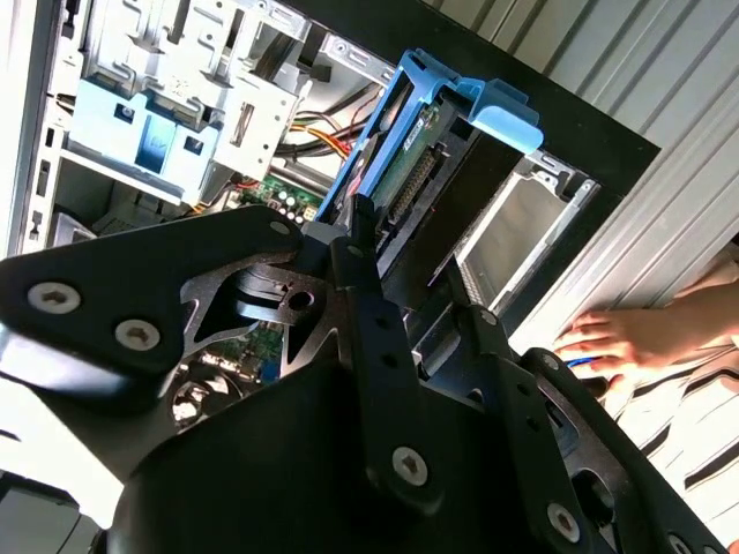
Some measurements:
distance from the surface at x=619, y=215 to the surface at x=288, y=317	490mm.
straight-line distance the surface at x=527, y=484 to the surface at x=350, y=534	31mm.
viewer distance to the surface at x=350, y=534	60mm.
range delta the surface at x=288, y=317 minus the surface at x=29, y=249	-205mm.
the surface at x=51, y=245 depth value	323mm.
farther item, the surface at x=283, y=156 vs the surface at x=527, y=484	The surface at x=283, y=156.
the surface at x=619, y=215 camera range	497mm.
